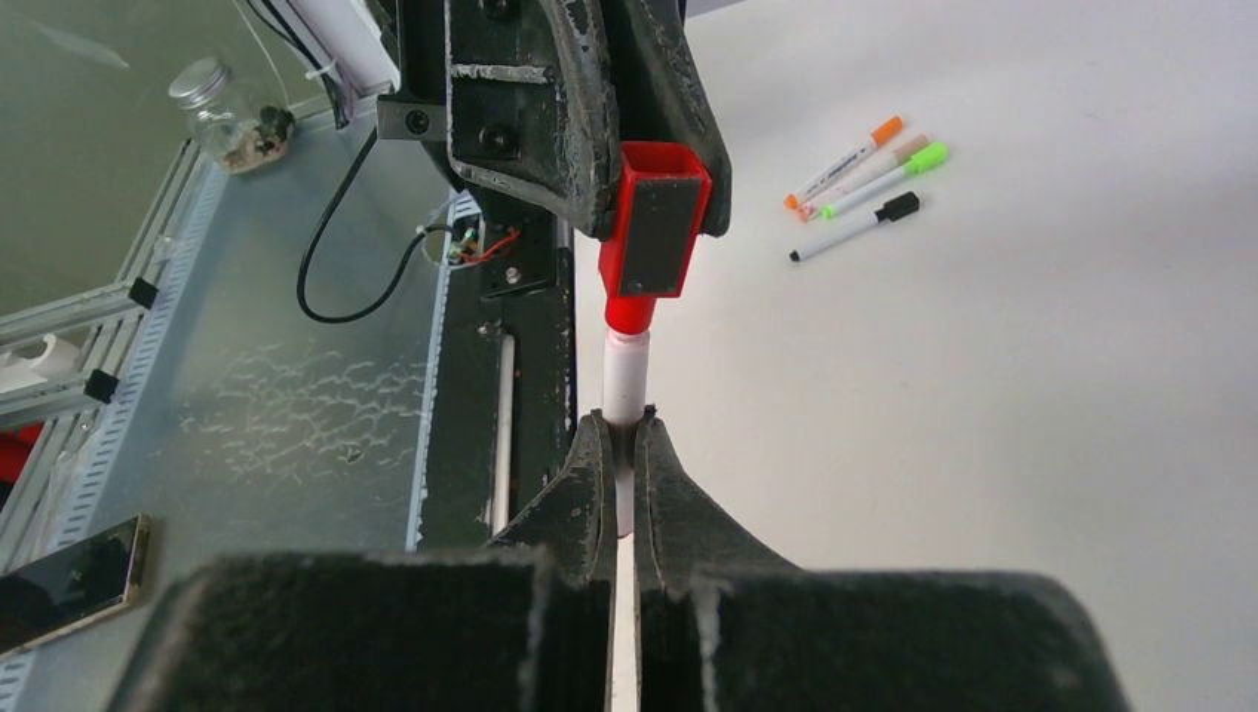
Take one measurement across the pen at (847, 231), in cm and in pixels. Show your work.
Actual size ≈ 10.4 cm
Endpoints: (791, 257), (918, 199)
Size in the image = √((918 − 791)² + (257 − 199)²) = 140 px
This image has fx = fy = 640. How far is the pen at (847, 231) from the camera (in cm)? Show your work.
Depth = focal length × actual size / size in the image = 640 × 10.4 / 140 = 47.5 cm
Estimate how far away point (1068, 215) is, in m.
0.449
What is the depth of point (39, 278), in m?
1.041
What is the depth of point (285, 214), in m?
0.732
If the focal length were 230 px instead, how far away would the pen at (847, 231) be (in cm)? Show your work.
Depth = focal length × actual size / size in the image = 230 × 10.4 / 140 = 17.1 cm
